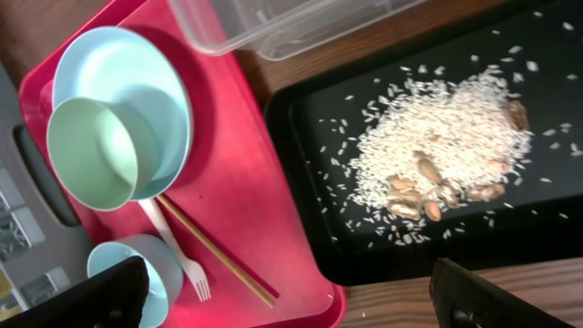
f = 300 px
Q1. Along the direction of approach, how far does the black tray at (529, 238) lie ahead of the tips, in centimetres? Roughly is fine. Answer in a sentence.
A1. Ignoring sideways offset, the black tray at (529, 238) is ahead of the fingertips along the gripper's axis by 13 centimetres.

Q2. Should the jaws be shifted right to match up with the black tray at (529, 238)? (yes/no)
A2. yes

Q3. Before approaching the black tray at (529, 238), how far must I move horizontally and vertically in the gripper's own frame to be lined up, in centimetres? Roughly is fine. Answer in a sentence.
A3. The alignment correction needed for the black tray at (529, 238) in the gripper frame is 20 centimetres to the right and 9 centimetres down.

